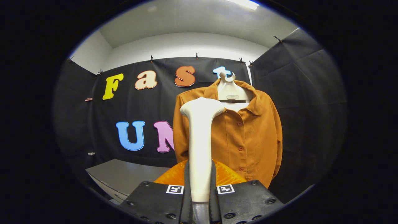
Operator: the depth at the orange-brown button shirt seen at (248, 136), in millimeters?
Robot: 320 millimeters
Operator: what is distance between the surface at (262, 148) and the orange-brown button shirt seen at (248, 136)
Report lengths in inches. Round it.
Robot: 3 inches
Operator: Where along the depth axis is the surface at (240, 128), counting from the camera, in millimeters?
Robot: 326 millimeters
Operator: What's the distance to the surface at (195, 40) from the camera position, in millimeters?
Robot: 1005 millimeters
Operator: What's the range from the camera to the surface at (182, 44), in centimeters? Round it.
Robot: 96 centimeters
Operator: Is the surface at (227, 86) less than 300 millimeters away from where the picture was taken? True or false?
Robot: false
